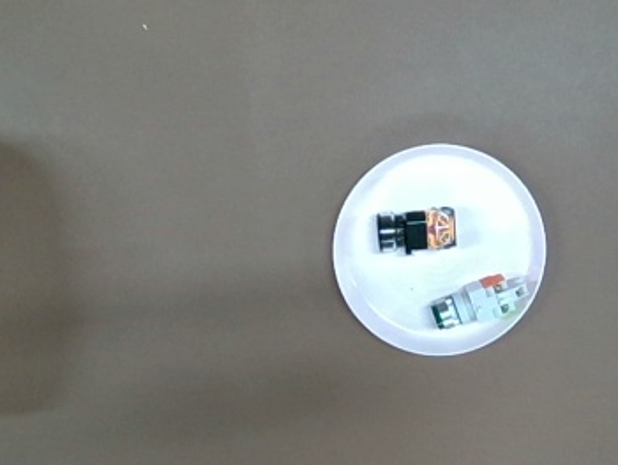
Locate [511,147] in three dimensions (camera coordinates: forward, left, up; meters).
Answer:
(0.587, -0.176, 0.074)

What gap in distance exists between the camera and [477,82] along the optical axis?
1.923 feet

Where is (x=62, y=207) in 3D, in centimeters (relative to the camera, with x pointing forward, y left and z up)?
(64.6, 22.1, 2.1)

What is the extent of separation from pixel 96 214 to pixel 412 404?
1.100 ft

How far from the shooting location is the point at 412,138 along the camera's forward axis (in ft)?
1.963

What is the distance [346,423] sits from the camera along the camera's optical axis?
62.8 cm

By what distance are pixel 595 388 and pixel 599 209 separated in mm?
163

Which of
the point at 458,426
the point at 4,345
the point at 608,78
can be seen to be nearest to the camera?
the point at 608,78

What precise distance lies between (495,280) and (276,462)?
0.878 feet

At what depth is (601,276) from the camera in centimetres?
58.4

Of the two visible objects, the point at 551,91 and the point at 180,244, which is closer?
the point at 551,91

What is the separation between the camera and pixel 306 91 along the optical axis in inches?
23.92

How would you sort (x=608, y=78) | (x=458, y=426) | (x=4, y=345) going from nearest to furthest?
(x=608, y=78) → (x=458, y=426) → (x=4, y=345)

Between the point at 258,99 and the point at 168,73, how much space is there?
82mm

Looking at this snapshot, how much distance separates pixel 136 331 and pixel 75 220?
115mm

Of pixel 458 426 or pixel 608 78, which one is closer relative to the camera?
pixel 608 78

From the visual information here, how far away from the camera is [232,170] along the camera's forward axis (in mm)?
623

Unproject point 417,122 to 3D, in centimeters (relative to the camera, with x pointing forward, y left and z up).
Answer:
(59.6, -9.5, 9.5)

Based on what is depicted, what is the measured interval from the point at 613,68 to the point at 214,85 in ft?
1.131

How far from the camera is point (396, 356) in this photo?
616 mm

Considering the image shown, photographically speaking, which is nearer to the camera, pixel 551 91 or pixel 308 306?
pixel 551 91

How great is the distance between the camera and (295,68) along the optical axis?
0.607 meters

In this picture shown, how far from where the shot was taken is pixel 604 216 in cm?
58.0
